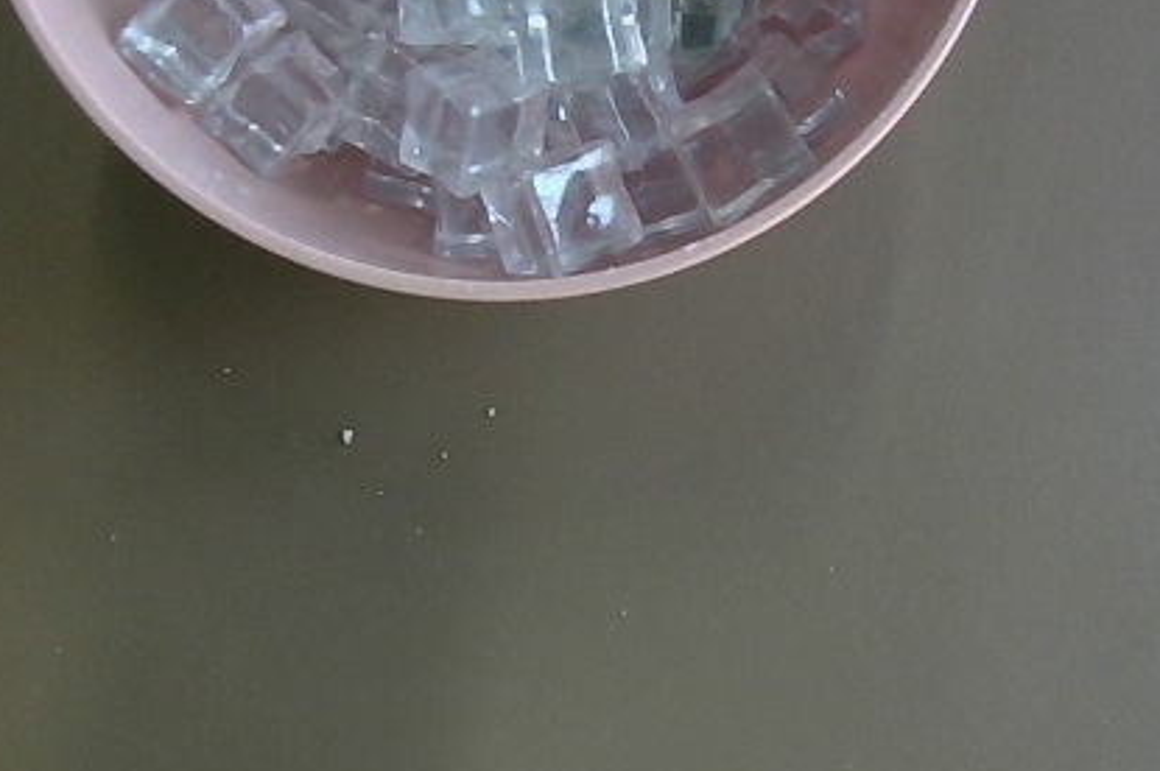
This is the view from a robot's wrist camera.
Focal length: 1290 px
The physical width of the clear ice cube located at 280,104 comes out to 0.03 m.
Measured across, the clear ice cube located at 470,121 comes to 0.03 m.
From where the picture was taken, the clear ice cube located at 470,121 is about 0.25 m away.
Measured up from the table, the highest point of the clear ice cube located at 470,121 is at 0.08 m.
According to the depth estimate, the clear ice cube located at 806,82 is 0.27 m from the camera.
